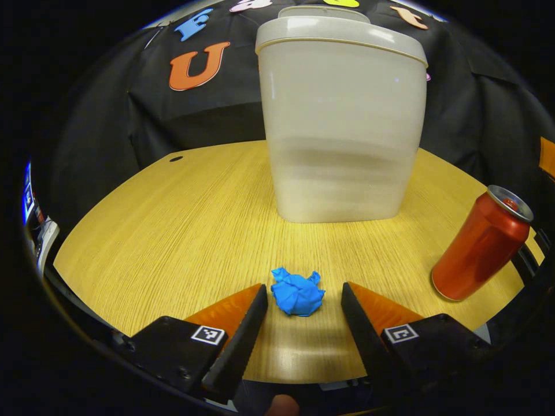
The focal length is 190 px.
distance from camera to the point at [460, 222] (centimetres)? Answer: 17.4 centimetres
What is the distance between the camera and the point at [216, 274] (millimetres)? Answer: 176 millimetres
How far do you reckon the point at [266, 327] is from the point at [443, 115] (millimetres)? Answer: 922 millimetres
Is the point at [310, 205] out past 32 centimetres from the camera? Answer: no
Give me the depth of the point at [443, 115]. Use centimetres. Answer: 42.8 centimetres
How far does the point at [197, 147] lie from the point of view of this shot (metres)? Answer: 0.754 metres
